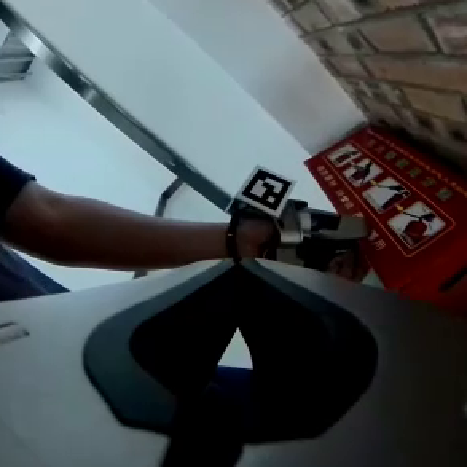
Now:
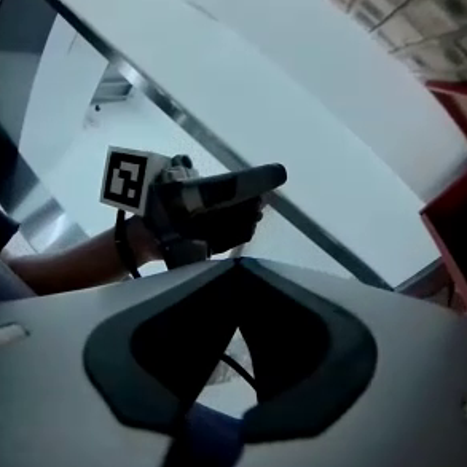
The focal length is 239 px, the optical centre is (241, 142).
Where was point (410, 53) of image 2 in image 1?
[317, 37]
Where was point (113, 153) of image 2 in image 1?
moved
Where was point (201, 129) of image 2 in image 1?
[112, 107]
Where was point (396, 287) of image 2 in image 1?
hidden
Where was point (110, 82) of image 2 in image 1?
[8, 57]
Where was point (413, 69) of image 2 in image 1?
[318, 52]
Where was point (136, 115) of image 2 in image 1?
[34, 96]
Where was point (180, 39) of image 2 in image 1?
[93, 8]
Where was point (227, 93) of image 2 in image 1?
[139, 67]
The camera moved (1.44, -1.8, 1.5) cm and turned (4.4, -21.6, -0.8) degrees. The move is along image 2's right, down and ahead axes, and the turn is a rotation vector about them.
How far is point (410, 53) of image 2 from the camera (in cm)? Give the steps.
In image 1: (317, 37)
Lens distortion: too large to triangulate
Depth ≈ 35.8 cm
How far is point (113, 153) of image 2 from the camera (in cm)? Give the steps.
In image 1: it moved, so can't triangulate
Depth ≈ 23.7 cm
